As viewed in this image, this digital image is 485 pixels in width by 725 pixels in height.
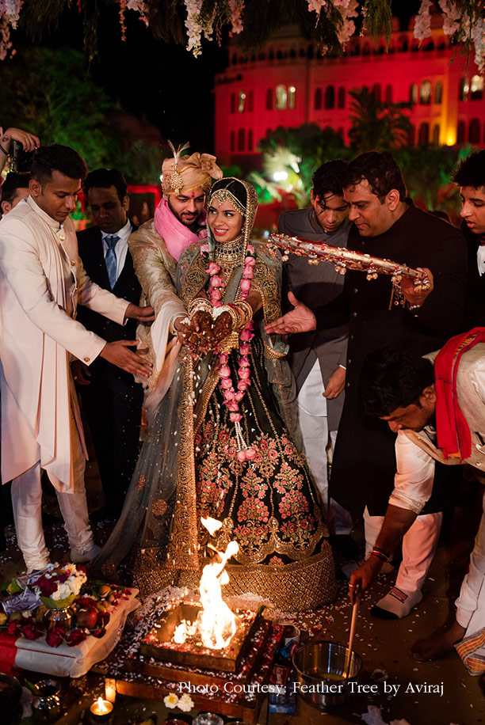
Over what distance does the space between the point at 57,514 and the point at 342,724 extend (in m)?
2.79

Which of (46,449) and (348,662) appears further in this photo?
(46,449)

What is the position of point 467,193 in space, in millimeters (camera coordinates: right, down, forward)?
(1235, -930, 3643)

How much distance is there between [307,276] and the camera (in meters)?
4.33

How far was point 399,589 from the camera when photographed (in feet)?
11.8

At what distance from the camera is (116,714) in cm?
279

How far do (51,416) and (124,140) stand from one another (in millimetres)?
23872

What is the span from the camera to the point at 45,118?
22.3 metres

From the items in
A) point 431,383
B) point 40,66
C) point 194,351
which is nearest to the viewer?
point 431,383

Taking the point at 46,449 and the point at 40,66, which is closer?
the point at 46,449

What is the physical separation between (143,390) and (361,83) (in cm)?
4596

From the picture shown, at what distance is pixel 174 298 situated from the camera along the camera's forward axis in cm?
367

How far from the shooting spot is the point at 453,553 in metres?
4.26

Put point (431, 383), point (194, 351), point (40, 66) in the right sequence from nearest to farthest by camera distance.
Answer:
1. point (431, 383)
2. point (194, 351)
3. point (40, 66)

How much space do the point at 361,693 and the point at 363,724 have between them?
198mm

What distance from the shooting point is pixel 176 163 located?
389 centimetres

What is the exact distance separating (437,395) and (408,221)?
3.73 feet

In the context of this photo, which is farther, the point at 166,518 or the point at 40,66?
the point at 40,66

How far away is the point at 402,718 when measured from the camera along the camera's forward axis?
110 inches

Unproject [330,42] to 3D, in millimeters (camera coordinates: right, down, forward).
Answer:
(585, -2121, 4383)

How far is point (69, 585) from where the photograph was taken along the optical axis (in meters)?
3.02

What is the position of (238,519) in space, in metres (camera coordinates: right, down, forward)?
(-0.02, 0.84, 3.54)

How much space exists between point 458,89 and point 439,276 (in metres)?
44.5
